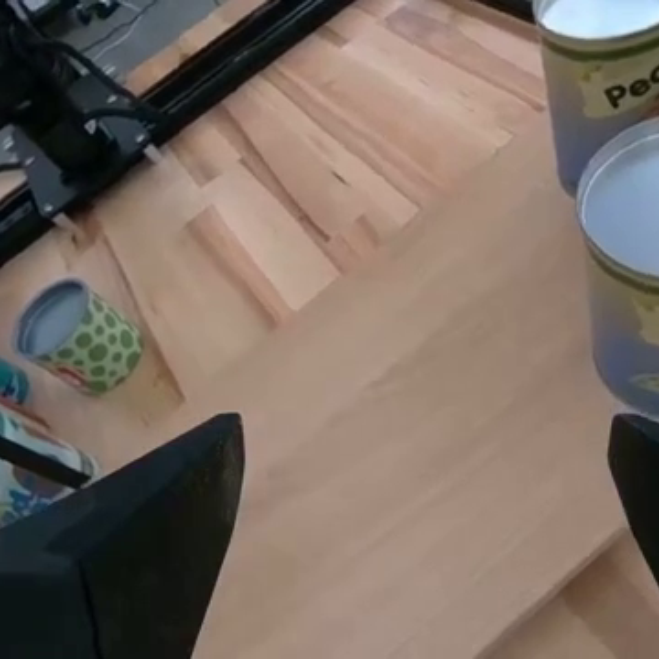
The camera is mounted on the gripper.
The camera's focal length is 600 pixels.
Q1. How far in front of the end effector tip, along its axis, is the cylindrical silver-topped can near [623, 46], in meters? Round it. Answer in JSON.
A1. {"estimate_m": 0.16}

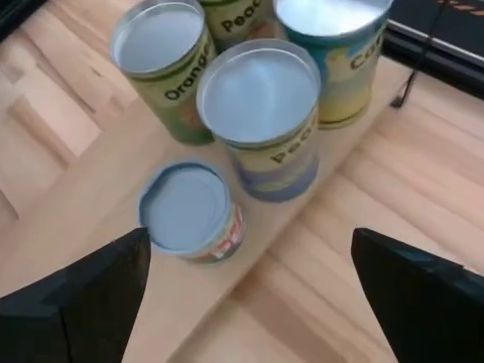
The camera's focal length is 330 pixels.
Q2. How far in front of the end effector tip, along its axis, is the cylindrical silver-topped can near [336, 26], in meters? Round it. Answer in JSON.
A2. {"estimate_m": 0.11}

